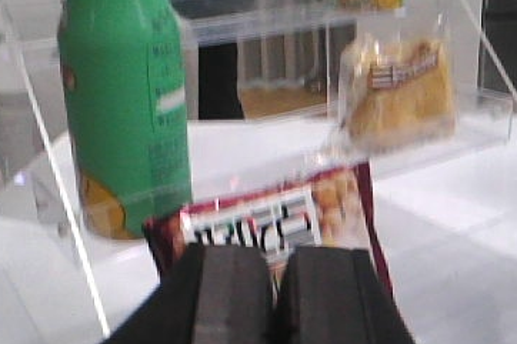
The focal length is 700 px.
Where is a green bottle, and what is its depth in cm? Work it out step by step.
Position in the image: (123, 69)
Edges: (59, 44), (179, 32)
Apparent size = √((179 − 59)² + (44 − 32)²) = 121 px
Actual size ≈ 6.3 cm
Distance = focal length × actual size / apparent size = 700 × 6.3 / 121 = 36.4 cm
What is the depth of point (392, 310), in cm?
9.7
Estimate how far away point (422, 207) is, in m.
0.667
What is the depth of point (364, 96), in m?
0.473
